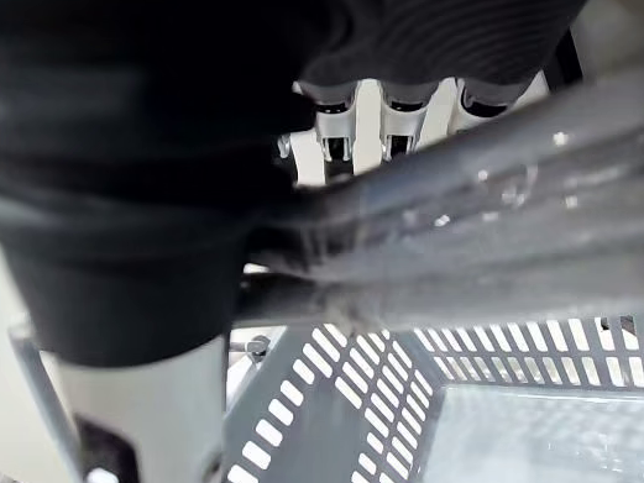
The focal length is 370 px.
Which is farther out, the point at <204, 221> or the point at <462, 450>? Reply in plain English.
Comparing the point at <204, 221> with the point at <462, 450>, the object at greater depth is the point at <462, 450>.
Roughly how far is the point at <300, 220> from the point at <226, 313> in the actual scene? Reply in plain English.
As the crow flies, the point at <300, 220> to the point at <226, 313> is 2.2 cm.
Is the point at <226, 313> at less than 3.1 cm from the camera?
nope
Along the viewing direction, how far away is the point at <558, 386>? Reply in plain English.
From the lens, the point at <558, 386> is about 29.3 cm away.
